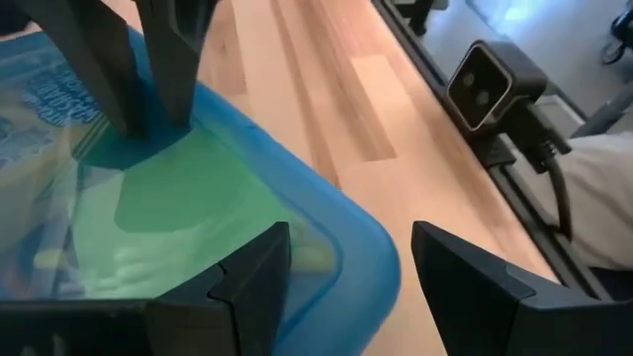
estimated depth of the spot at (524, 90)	7.2 in.
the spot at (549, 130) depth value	7.0 in.
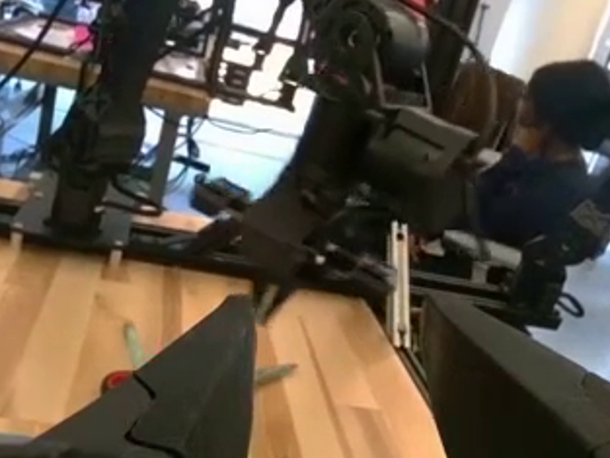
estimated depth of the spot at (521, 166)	64.7 in.
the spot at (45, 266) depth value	25.9 in.
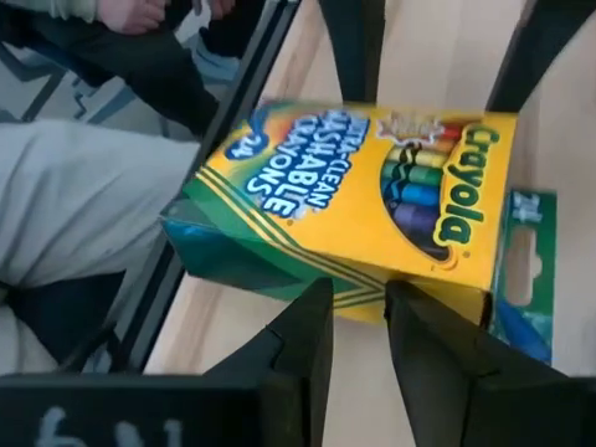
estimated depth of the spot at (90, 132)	21.6 in.
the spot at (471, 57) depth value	8.1 in.
